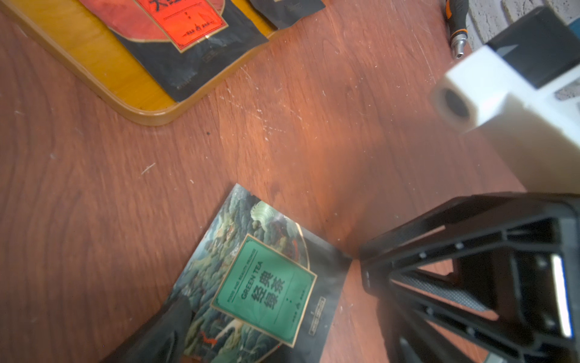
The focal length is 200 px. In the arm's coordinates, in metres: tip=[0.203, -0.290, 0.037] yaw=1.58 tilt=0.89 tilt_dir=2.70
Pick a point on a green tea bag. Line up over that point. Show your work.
Green tea bag: at (263, 282)
Spot straight below the gripper: (264, 293)
Offset right in the picture: about 0.000 m
Offset up in the picture: about 0.006 m
Picture right, in the arm's axes = (cos(yaw), sin(yaw)) = (cos(1.58), sin(1.58)) = (-0.009, 1.000)
Picture up, in the arm's axes = (-sin(yaw), cos(yaw)) = (-1.000, -0.009)
Move = offset right * picture right + offset up * picture up = 0.000 * (-0.009, 1.000) + 0.006 * (-1.000, -0.009) = (-0.006, 0.000) m
Goal = tip + move = (0.203, -0.290) + (-0.006, 0.000) = (0.197, -0.290) m
Distance to move = sqrt((-0.006)^2 + 0.000^2) = 0.006 m
Lined up before the move (within 0.02 m)? 0.006 < 0.02, so yes
